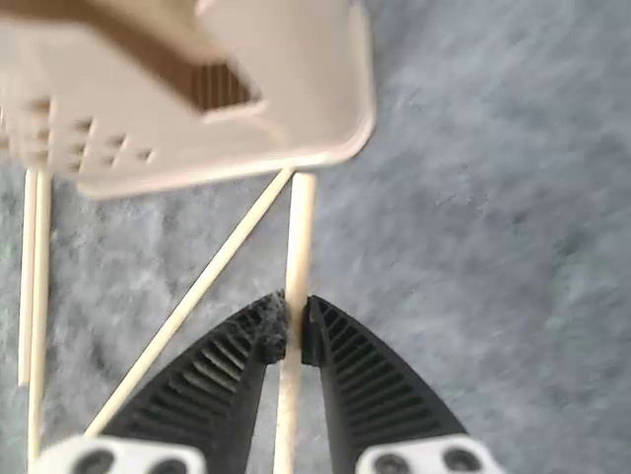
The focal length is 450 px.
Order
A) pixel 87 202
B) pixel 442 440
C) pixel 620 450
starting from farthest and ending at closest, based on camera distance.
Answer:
1. pixel 87 202
2. pixel 620 450
3. pixel 442 440

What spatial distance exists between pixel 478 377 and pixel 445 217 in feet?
0.199

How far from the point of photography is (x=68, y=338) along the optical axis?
0.218m

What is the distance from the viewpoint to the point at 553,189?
0.541 ft

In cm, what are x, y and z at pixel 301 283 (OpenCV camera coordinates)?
(-0.3, 1.5, 13.3)

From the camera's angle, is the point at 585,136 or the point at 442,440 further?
the point at 585,136

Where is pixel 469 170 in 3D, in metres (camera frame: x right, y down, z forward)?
(0.061, -0.025, 0.174)

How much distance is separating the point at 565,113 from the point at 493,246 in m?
0.056

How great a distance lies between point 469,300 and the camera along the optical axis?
0.169 meters

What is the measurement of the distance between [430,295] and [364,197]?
0.047 metres

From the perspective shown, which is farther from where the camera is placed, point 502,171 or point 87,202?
point 87,202

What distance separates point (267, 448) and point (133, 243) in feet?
0.362

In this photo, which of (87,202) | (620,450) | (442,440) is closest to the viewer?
(442,440)

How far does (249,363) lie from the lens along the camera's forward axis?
105 mm

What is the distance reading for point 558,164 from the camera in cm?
16.5

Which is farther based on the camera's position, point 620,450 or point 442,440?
point 620,450

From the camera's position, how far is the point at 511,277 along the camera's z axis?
166 millimetres

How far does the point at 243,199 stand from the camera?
0.199 m

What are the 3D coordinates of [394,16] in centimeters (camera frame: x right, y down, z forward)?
(3.5, -9.2, 19.0)

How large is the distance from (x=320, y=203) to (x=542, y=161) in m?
0.086

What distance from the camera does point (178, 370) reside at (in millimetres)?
98

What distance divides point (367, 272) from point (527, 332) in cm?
6.2

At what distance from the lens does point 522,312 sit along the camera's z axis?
16.4cm
